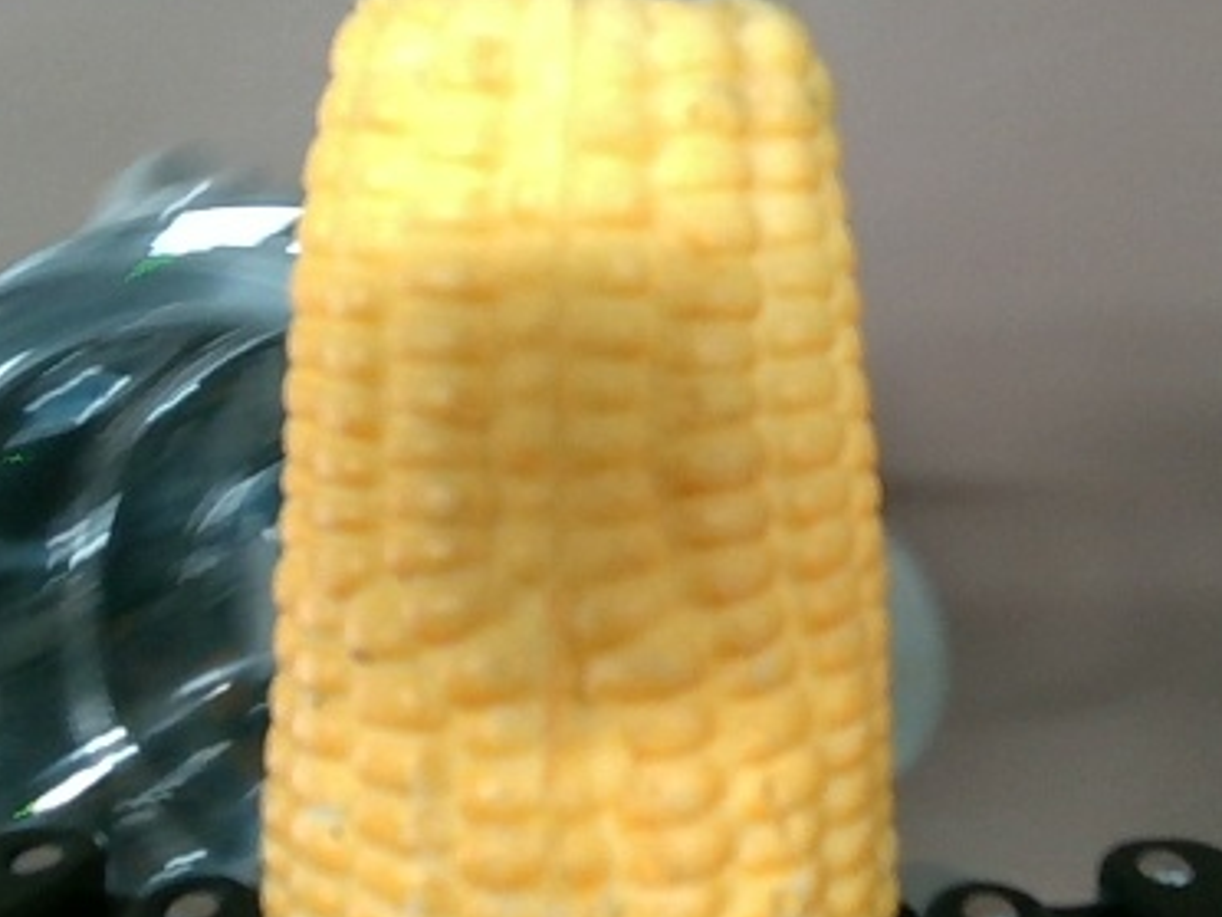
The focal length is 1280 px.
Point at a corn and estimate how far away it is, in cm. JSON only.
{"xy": [586, 826], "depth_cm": 9.4}
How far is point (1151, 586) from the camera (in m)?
0.369
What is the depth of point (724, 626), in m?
0.099
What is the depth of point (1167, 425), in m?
0.362
